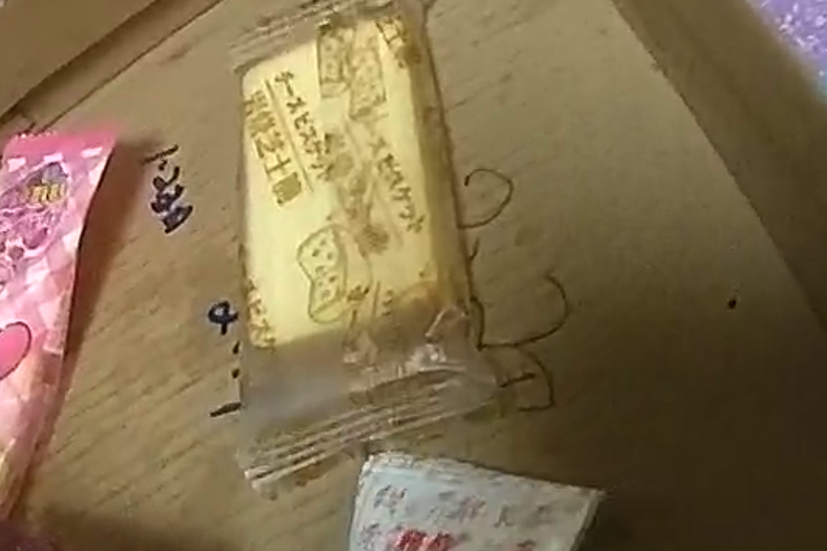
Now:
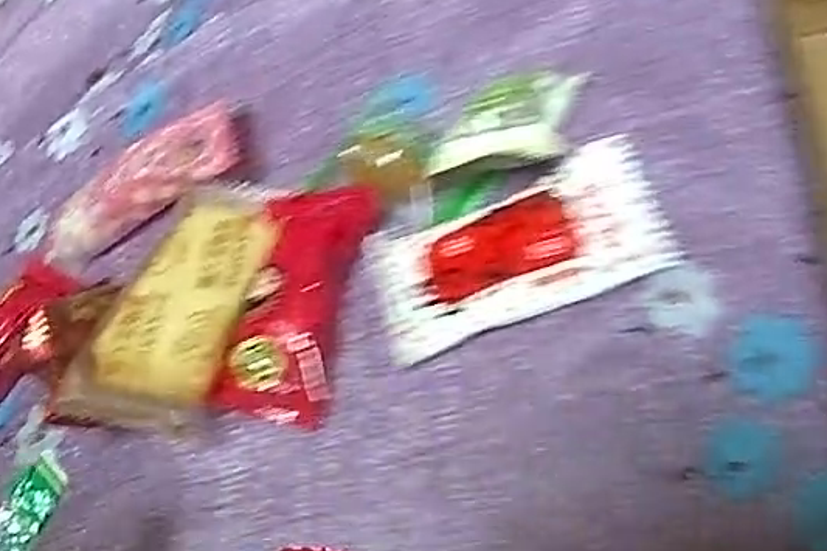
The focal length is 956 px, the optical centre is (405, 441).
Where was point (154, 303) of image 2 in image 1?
out of view
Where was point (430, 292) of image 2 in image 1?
out of view
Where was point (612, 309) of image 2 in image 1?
out of view
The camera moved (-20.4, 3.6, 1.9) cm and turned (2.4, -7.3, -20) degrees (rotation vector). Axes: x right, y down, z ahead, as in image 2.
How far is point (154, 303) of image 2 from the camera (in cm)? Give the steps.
In image 1: out of view, so can't triangulate
Estimated depth ≈ 26.1 cm
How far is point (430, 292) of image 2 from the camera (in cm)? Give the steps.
In image 1: out of view, so can't triangulate
Estimated depth ≈ 24.1 cm
